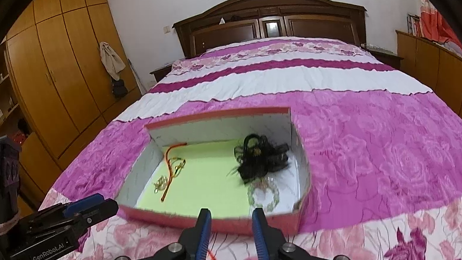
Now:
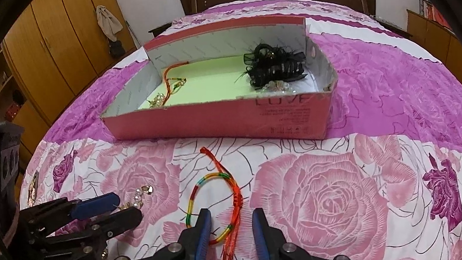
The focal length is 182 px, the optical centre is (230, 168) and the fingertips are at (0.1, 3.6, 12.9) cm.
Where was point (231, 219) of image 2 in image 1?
out of view
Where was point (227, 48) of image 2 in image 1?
[220, 134]
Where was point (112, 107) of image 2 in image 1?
[122, 190]
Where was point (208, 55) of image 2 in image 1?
[204, 138]
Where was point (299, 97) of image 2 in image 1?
[273, 217]
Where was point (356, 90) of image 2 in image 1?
[332, 180]
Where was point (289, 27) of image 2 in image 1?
[276, 116]
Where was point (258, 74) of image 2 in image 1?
[246, 171]
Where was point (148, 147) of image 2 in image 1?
[158, 232]
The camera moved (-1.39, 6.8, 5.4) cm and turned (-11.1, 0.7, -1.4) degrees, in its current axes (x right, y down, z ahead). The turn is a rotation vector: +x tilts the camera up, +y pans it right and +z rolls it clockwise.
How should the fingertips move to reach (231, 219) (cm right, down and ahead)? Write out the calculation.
In image 1: out of view, so can't triangulate
Depth ≈ 12.2 cm
Right of the camera = (x - centre x) · depth / focal length = (231 - 230) · 12.2 / 182 = 0.1 cm
Down from the camera = (y - centre y) · depth / focal length = (219 - 168) · 12.2 / 182 = 3.4 cm
Offset = (right, down, depth) - fingertips = (0.1, 3.4, 12.2) - (0.1, 3.6, 12.9) = (0.0, -0.2, -0.7) cm
Would the fingertips close on that exact spot? yes
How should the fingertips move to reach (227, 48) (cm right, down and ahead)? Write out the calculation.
In image 1: (220, 134)
Lens distortion: too large to triangulate
Depth ≈ 23.4 cm
Right of the camera ≈ -0.4 cm
Down from the camera ≈ -18.4 cm
Offset = (right, down, depth) - fingertips = (-0.4, -18.4, 23.4) - (0.1, 3.6, 12.9) = (-0.5, -22.0, 10.5) cm
Would the fingertips close on that exact spot? no
